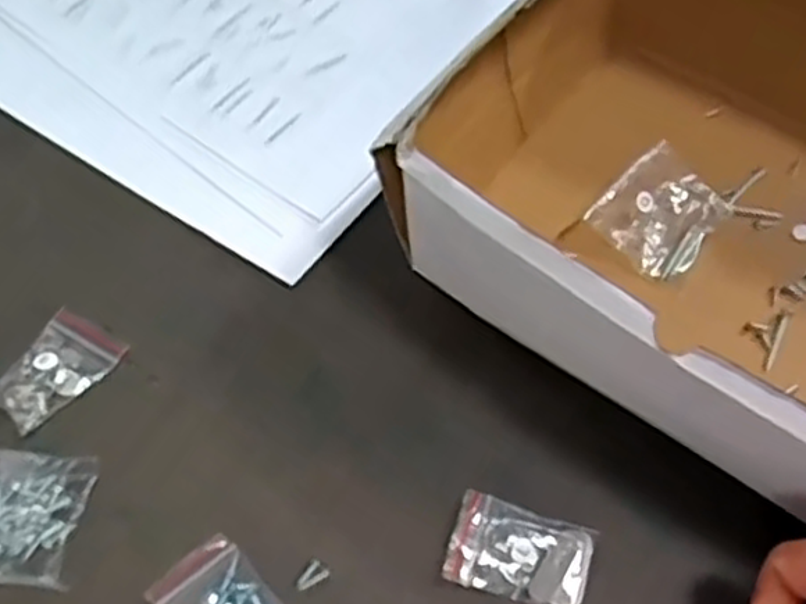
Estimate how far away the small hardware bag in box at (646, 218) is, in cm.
46.7
